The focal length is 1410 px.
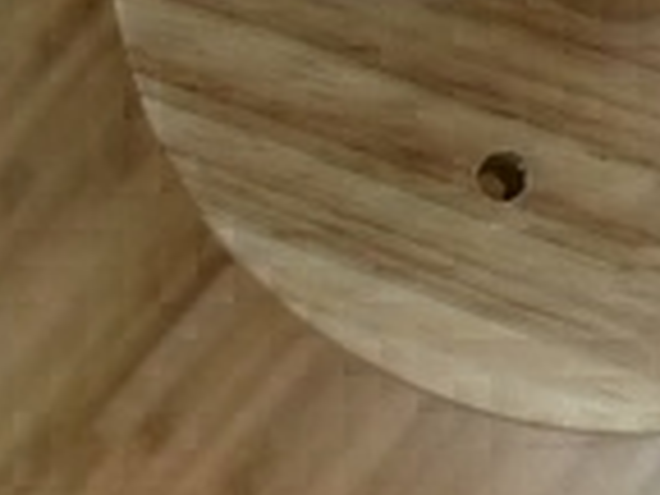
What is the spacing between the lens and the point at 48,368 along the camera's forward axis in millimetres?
300

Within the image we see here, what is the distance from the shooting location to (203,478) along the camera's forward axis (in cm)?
29.5

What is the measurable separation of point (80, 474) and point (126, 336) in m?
0.030

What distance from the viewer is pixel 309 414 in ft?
0.964

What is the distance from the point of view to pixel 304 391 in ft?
0.966

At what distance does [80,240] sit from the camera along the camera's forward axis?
0.301 m

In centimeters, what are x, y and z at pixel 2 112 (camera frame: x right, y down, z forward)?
(-7.1, -2.9, 30.4)

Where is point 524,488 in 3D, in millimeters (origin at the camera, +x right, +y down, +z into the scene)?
(39, 49, 289)

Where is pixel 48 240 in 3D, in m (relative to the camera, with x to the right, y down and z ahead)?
(-0.060, -0.002, 0.302)

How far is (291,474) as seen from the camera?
293mm

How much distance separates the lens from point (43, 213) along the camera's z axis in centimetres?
30.2

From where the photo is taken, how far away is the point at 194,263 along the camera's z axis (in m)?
0.299

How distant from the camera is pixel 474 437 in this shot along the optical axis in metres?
0.290

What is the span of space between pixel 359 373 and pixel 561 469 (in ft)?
0.148

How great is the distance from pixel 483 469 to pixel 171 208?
0.085m
